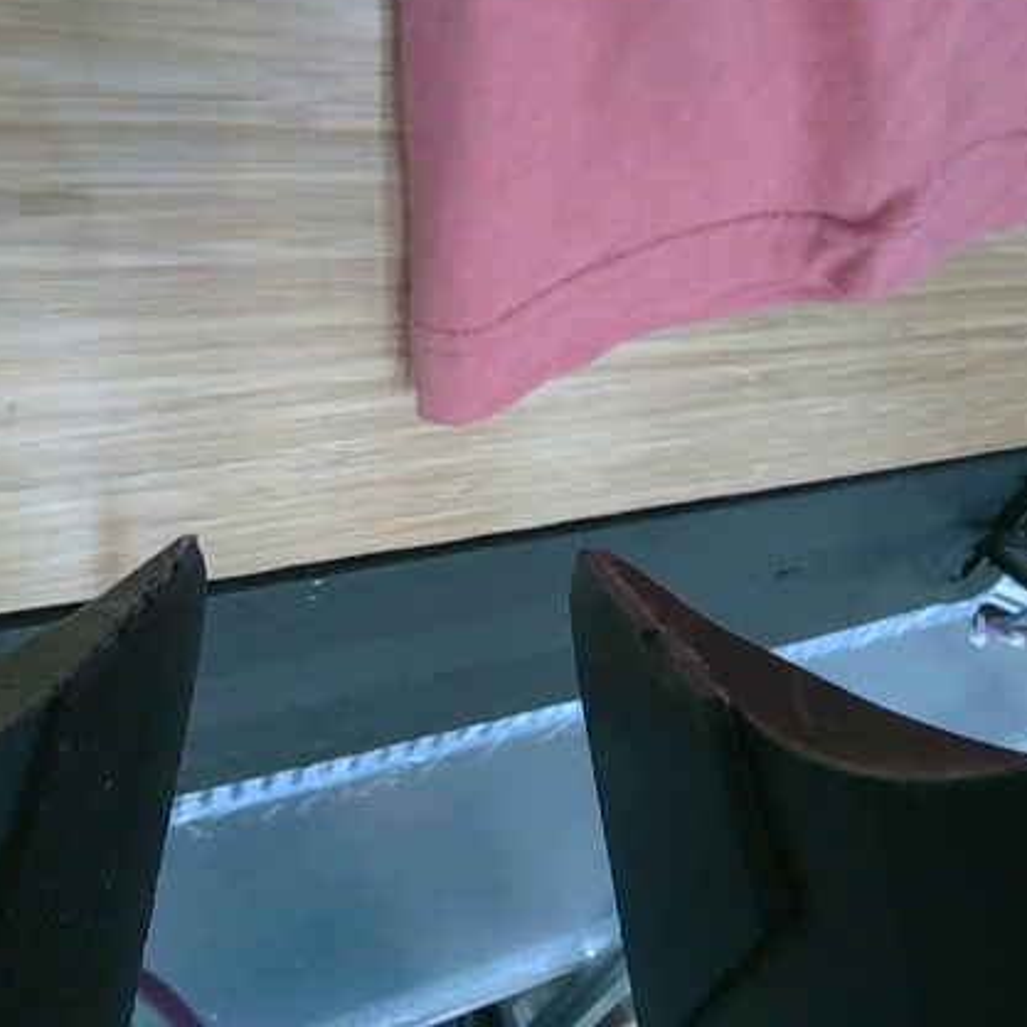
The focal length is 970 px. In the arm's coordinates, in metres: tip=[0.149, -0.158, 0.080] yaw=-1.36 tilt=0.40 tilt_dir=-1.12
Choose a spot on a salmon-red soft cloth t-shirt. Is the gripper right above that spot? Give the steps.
Salmon-red soft cloth t-shirt: pixel (717, 80)
Going straight down, the gripper lands at: (262, 298)
Error right in the image: about 0.099 m
Error up in the image: about 0.032 m
Image right, in the arm's axes = (cos(yaw), sin(yaw)) = (cos(-1.36), sin(-1.36)) = (0.209, -0.978)
Image up, in the arm's axes = (-sin(yaw), cos(yaw)) = (0.978, 0.209)
Move = error right * image right + error up * image up = 0.099 * (0.209, -0.978) + 0.032 * (0.978, 0.209) = (0.052, -0.090) m
Goal = tip + move = (0.149, -0.158) + (0.052, -0.090) = (0.201, -0.248) m
Distance to move = sqrt(0.052^2 + (-0.090)^2) = 0.104 m
Lined up (within 0.02 m)? 0.104 >= 0.02, so no
